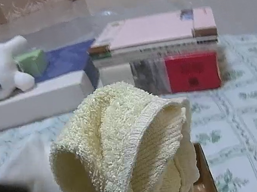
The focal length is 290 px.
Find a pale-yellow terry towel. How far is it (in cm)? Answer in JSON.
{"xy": [126, 135], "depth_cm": 12.1}
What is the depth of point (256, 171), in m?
0.330
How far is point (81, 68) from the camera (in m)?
0.577
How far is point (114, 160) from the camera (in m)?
0.118
